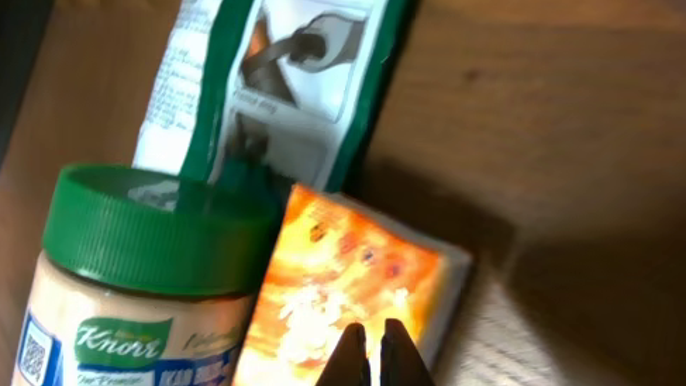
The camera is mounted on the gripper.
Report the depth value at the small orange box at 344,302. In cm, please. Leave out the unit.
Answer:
11.9
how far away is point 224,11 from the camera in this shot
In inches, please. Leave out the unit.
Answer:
7.5
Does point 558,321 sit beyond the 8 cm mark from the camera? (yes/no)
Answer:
yes
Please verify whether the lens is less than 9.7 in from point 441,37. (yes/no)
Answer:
yes
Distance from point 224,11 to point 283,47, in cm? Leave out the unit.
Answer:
4.1
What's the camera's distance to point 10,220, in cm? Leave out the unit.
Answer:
38.3
